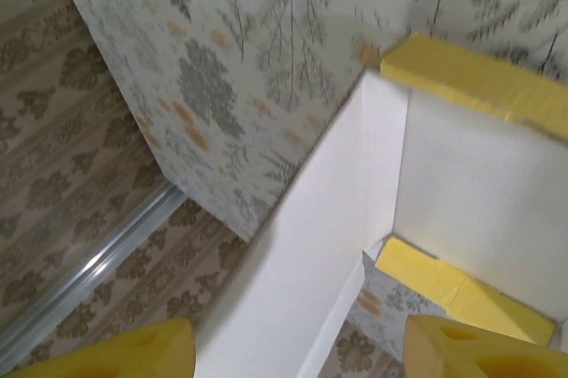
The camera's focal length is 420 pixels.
Question: how far in front of the tool tip is the paper box located at (464, 155), along the approach
A rough figure will do. Don't use digits.
Answer: thirteen centimetres

Question: Please report the left/right offset of the paper box located at (464, 155) from the gripper. A rough figure will do. Don't use digits.
Answer: right nine centimetres

